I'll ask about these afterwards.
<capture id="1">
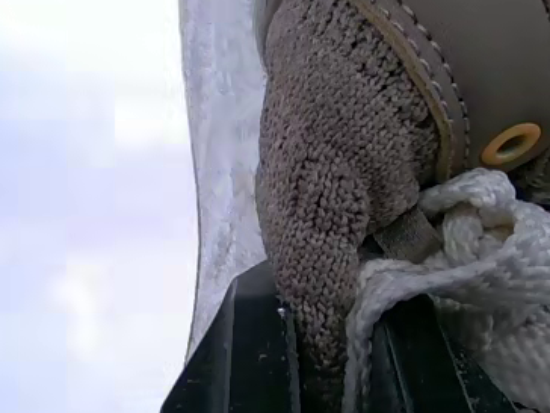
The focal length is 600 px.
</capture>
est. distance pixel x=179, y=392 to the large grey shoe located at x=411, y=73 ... 4.7 cm
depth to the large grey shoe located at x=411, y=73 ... 7.4 cm
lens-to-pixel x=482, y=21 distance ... 7.3 cm
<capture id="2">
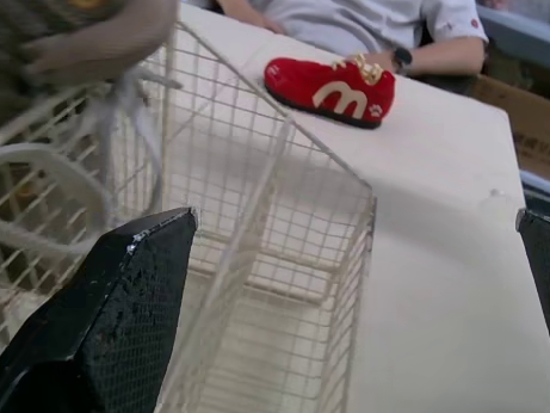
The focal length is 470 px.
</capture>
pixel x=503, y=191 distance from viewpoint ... 53.1 cm
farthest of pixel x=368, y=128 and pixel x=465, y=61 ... Pixel x=465, y=61
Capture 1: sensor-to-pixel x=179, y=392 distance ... 6.4 cm
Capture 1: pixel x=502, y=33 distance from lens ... 7.4 cm
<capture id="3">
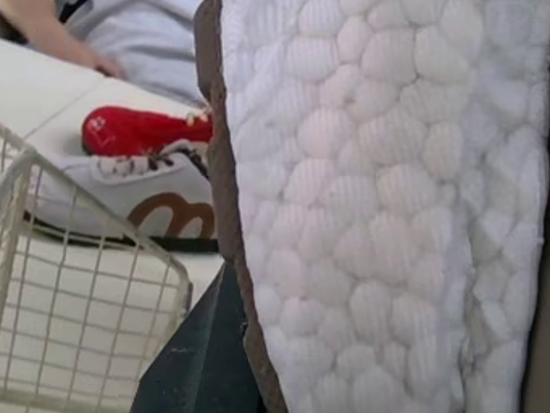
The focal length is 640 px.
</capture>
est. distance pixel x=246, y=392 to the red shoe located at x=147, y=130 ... 48.9 cm
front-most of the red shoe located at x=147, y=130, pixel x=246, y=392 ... Pixel x=246, y=392
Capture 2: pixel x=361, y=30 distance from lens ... 101.3 cm
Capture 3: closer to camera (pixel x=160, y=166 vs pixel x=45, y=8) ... Pixel x=160, y=166
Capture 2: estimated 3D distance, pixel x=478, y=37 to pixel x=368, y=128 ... 64.4 cm
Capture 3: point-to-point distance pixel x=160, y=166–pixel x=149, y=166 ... 0.7 cm
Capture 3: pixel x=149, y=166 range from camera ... 43.8 cm
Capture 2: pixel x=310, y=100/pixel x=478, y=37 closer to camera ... Pixel x=310, y=100
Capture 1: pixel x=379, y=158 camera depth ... 7.5 cm
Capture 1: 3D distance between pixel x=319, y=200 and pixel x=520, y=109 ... 2.9 cm
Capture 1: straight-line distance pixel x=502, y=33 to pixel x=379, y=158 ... 2.1 cm
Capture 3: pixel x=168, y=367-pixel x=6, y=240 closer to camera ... Pixel x=168, y=367
